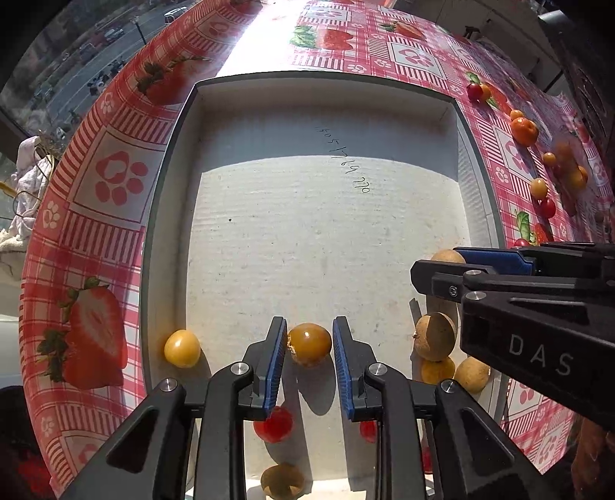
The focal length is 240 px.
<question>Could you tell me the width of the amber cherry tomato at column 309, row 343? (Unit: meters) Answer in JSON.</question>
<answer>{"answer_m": 0.02}</answer>
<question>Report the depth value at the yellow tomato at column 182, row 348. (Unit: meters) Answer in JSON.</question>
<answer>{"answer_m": 0.11}</answer>
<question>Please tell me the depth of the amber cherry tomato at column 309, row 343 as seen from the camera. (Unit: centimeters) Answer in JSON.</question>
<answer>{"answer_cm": 11}</answer>
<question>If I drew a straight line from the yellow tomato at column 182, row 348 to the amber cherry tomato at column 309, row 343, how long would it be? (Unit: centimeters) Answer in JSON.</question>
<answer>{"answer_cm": 7}</answer>
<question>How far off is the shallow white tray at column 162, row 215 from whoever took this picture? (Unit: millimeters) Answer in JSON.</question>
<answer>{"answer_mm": 113}</answer>
